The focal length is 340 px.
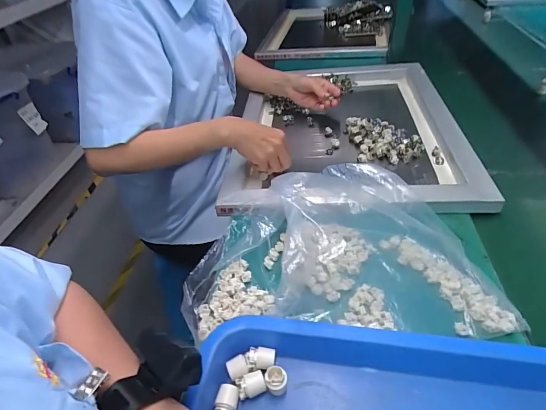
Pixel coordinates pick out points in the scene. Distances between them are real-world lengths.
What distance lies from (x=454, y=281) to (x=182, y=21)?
585 millimetres

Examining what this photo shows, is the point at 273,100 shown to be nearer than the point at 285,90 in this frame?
No

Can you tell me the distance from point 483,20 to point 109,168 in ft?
4.284

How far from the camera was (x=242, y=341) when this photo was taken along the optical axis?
0.358 m

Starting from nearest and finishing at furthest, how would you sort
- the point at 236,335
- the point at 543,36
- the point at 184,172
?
the point at 236,335, the point at 184,172, the point at 543,36

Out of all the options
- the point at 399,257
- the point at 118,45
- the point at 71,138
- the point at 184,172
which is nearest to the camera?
the point at 399,257

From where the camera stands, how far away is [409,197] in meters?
0.488

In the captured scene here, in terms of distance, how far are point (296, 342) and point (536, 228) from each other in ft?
1.220

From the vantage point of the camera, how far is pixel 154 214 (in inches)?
28.53

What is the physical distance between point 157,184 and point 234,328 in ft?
1.329

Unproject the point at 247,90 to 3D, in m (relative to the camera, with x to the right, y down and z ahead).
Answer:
(-0.063, -0.282, 0.838)

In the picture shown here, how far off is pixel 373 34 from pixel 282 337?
111.0 centimetres

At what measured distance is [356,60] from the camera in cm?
98.7

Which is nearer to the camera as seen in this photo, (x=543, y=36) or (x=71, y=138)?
(x=543, y=36)

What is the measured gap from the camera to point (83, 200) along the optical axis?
200.1 centimetres

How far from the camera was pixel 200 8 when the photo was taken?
0.662m

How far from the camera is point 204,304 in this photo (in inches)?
16.54

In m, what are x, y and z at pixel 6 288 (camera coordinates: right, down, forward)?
(-0.202, 0.063, 0.256)

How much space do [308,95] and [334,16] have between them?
771 millimetres

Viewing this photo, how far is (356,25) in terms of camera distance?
113.4cm

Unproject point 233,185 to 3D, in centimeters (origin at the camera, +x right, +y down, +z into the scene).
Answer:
(-6.5, -3.2, 55.4)

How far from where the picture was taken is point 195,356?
0.278 metres

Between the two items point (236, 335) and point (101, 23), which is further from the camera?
point (101, 23)
